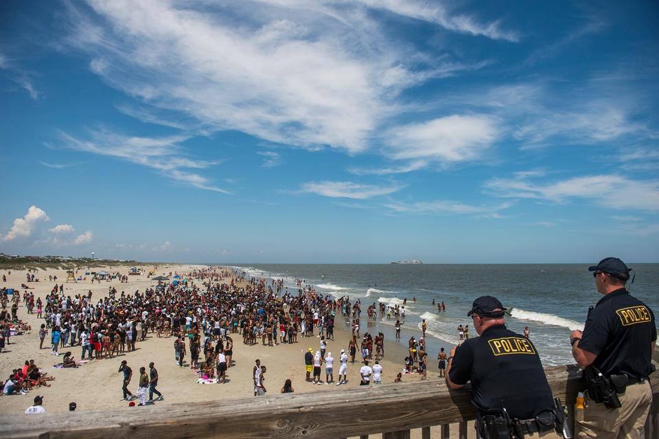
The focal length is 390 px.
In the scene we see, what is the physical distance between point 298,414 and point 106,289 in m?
56.2

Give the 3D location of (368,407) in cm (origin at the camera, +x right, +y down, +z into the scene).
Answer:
(22, 107, 220)

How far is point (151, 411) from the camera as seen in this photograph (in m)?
1.94

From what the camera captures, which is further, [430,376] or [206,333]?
[206,333]

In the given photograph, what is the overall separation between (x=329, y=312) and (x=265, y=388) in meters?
16.4

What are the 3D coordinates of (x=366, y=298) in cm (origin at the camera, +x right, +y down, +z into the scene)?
(544, 1169, 5744)

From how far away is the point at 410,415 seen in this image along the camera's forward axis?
2.30 metres

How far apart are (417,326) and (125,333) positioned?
900 inches

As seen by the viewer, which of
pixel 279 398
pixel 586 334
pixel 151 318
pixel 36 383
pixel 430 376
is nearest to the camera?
pixel 279 398

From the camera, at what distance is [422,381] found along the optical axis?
258 centimetres

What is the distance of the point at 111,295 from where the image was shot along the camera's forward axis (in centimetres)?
4009

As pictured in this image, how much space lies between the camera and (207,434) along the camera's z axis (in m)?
1.92

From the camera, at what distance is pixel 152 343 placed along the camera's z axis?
22969mm

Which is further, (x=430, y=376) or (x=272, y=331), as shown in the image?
(x=272, y=331)

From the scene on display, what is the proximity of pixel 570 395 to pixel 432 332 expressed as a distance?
2987 cm

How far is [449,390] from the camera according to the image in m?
2.42

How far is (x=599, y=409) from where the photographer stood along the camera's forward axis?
2.81 metres

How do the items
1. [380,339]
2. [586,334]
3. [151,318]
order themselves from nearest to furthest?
[586,334] → [380,339] → [151,318]

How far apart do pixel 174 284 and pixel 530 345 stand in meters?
60.0

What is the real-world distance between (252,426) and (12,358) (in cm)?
2325

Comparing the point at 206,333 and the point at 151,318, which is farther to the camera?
the point at 151,318

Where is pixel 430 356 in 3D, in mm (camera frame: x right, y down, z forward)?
(6058, 8174, 23203)

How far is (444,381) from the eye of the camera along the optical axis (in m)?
2.54
